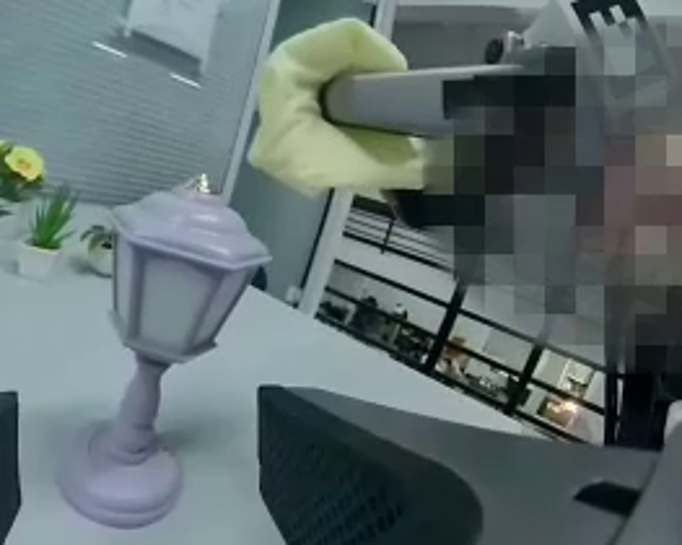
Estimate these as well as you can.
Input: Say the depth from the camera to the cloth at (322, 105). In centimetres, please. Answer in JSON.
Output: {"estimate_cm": 21.6}
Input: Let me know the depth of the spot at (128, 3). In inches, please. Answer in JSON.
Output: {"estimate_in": 31.0}
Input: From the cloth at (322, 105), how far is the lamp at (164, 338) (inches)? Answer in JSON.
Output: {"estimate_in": 6.0}
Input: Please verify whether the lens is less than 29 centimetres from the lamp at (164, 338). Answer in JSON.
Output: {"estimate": true}
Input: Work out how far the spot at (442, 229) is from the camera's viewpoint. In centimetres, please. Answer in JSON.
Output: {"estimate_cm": 24.3}
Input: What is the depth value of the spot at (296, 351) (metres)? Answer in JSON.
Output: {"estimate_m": 0.530}
